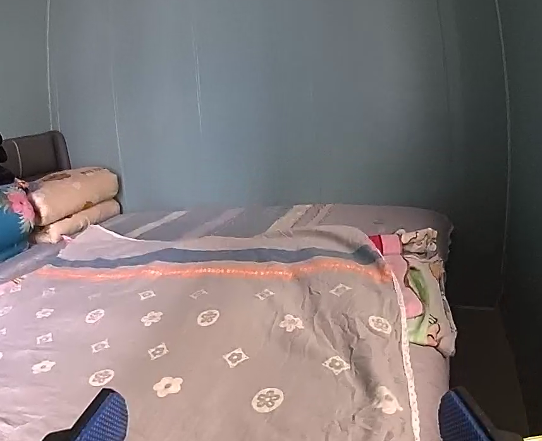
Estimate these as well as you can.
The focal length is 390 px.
Depth-wise, of the surface at (237, 30) and the surface at (250, 293), the nearer is the surface at (250, 293).
The depth at the surface at (509, 379) is 107 centimetres.
The vector from the surface at (337, 28) to the surface at (332, 150) has a length of 58 centimetres.
